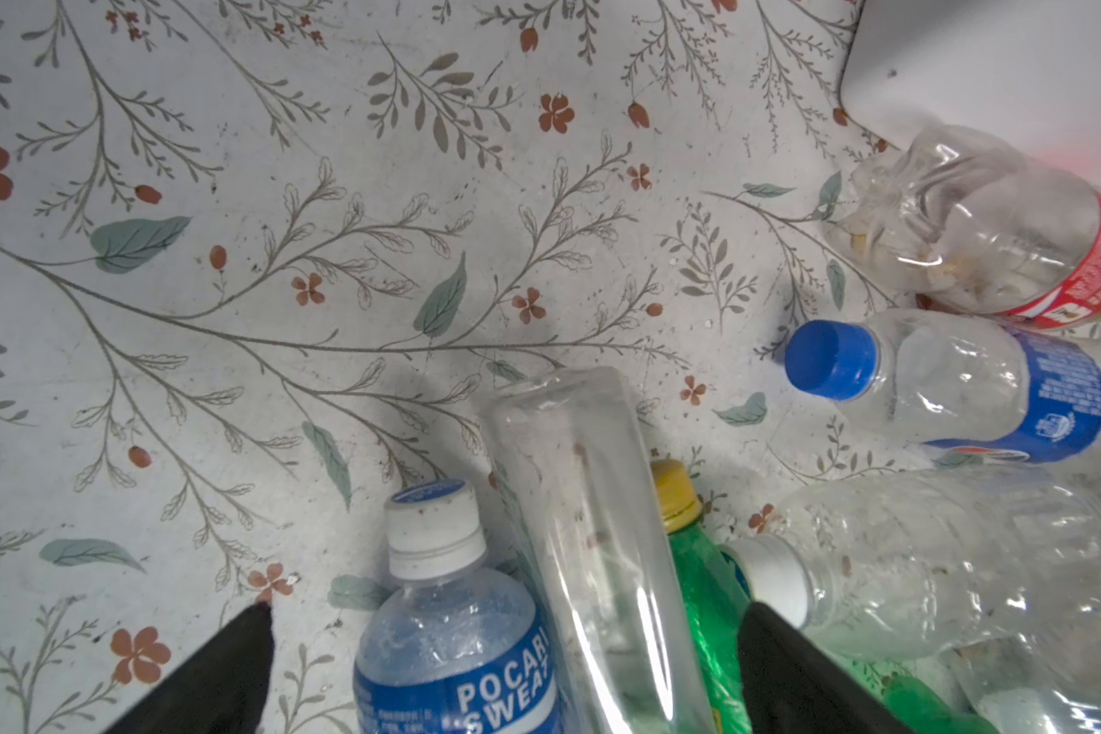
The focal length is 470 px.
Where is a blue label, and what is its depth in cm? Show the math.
Position in the image: (477, 725)
Endpoints: (360, 723), (557, 695)
Size in pixels = √((557 - 360)² + (723 - 695)²) = 199 px
Actual size ≈ 5.8 cm
Distance from the camera = focal length × actual size / size in pixels = 470 × 5.8 / 199 = 13.7 cm
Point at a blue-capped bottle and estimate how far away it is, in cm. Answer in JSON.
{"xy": [453, 667], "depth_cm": 13.0}
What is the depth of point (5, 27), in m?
0.16
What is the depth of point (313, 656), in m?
0.18
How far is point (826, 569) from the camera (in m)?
0.17
